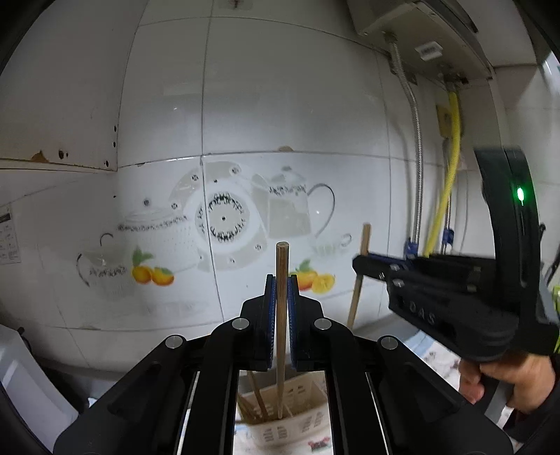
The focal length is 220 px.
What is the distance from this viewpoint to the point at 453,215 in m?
0.475

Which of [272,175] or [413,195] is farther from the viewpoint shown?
[413,195]

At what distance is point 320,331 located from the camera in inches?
2.93

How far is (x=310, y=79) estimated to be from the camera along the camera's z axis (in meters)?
0.286

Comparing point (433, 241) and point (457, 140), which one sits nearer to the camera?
point (457, 140)

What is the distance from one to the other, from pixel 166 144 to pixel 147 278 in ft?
0.617

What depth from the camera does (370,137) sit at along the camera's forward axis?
34.1 cm

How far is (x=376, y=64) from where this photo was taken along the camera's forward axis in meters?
0.320

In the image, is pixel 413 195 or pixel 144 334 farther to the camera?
pixel 413 195

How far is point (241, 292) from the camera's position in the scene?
0.313 m

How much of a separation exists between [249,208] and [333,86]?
0.247 m

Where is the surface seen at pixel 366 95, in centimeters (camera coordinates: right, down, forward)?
(15.5, -24.3, 32.4)

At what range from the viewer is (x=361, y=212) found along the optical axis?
0.361 meters

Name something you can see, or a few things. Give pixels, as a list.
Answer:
- wall notice (8,238)

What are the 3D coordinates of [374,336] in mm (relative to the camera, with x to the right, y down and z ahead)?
(208, 249, 410)

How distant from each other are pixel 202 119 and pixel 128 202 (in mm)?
149

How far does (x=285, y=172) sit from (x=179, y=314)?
0.269 metres

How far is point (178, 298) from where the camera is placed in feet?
0.923
